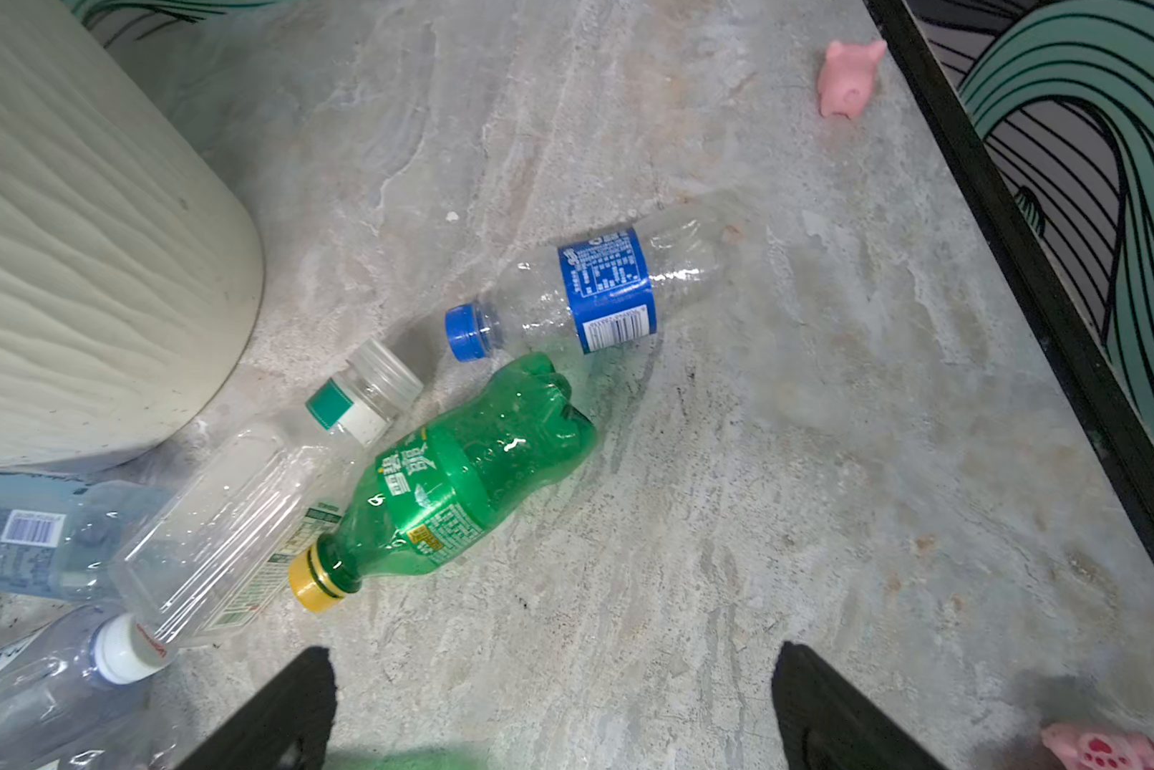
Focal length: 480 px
Work out how far the yellow-capped green bottle is from the camera's viewpoint. Answer in meters. Just the number.
0.219
Measure the yellow-capped green bottle for me, longest side. Answer in meters. Just the number.
0.135
Let's figure out how wide the yellow-capped green bottle is. Answer in meters. Just the number.
0.058
